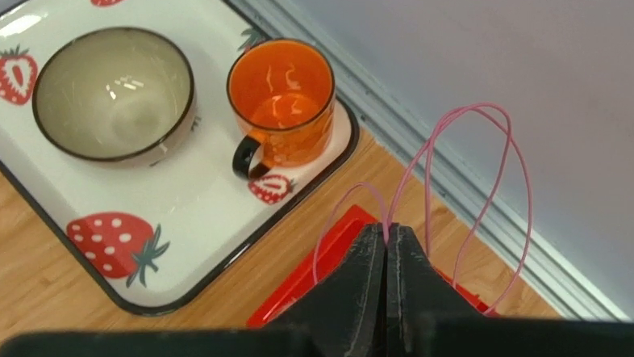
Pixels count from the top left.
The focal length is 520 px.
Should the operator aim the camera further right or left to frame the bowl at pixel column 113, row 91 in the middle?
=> left
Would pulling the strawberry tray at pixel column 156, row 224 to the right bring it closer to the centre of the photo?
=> yes
